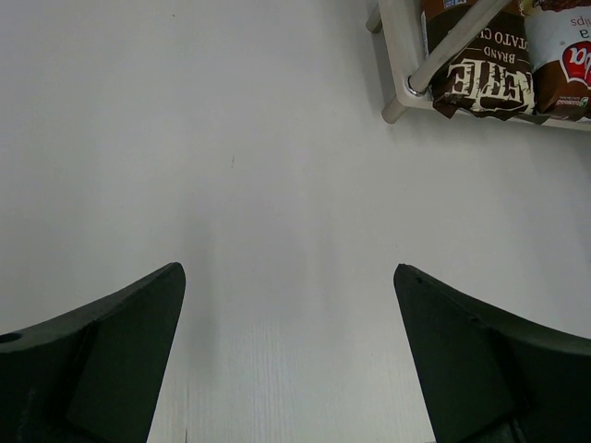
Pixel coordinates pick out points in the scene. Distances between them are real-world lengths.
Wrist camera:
Prompt: How far do you reckon the spot at 114,137 is from the spot at 299,235? Round it.
Response: 22 cm.

Prompt: Give me the range from the camera to the spot at 256,129. Round it.
Response: 43 cm.

Prompt: Locate the Kettle bag with one point.
Response: 486,79

